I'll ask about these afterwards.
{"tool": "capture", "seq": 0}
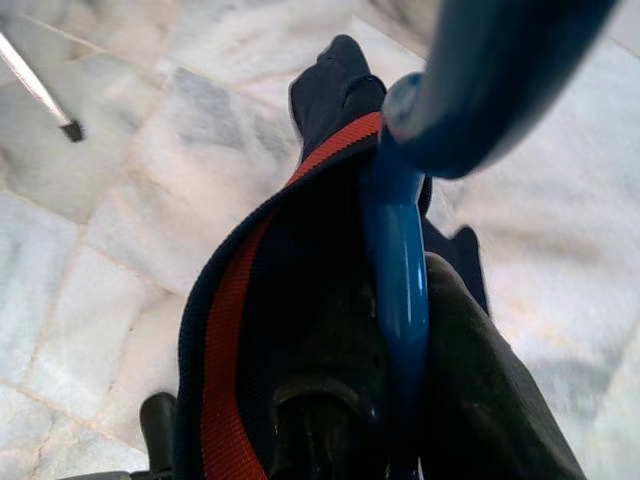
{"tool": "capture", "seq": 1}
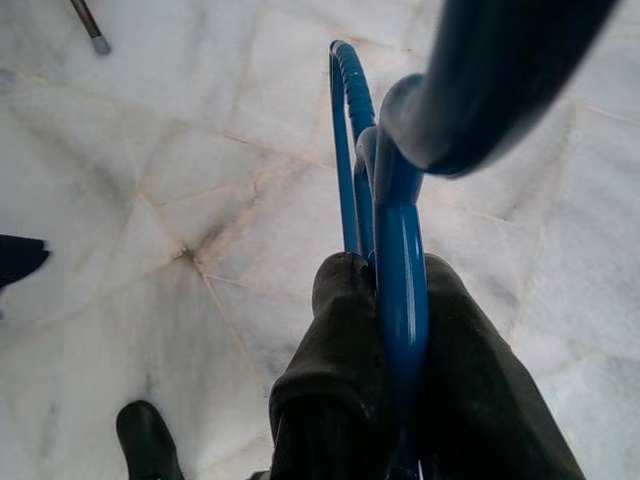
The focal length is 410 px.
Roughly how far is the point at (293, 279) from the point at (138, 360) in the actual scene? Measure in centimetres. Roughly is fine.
~28 cm

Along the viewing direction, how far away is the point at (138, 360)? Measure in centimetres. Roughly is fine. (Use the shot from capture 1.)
~64 cm

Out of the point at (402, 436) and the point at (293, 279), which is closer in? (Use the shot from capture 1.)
the point at (402, 436)

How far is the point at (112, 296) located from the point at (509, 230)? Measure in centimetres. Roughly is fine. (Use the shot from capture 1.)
~67 cm

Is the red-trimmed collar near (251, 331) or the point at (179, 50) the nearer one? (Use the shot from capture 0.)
the red-trimmed collar near (251, 331)

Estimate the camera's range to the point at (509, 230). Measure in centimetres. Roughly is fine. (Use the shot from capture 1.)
~67 cm

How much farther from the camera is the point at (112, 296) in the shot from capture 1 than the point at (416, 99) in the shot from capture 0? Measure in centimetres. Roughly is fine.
60 cm

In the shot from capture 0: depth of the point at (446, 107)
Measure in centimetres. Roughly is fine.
~6 cm

